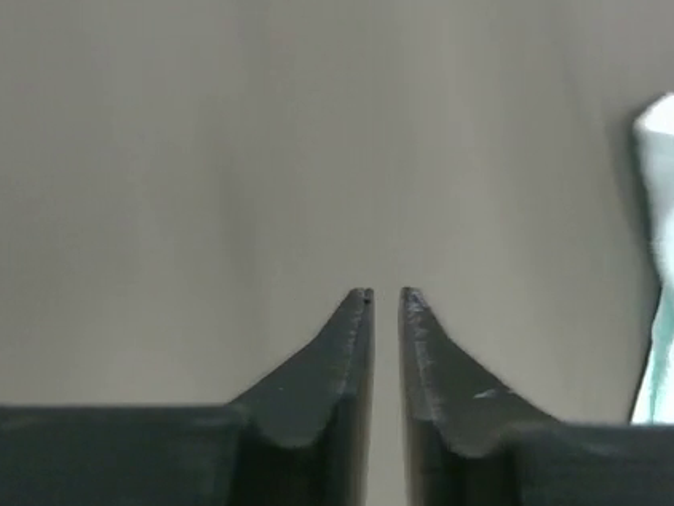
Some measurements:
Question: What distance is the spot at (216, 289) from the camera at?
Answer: 234 mm

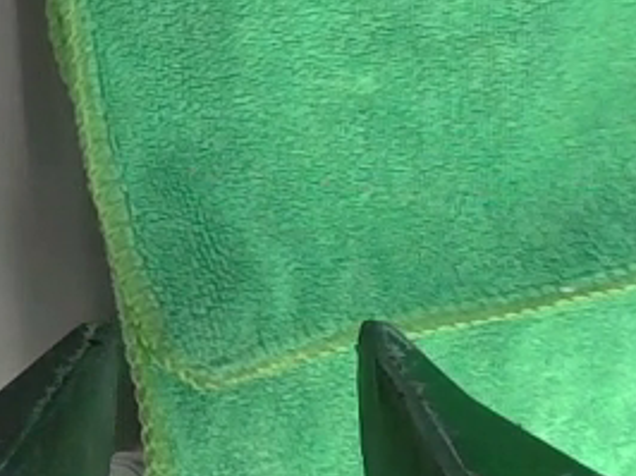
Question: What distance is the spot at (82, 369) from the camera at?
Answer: 120 mm

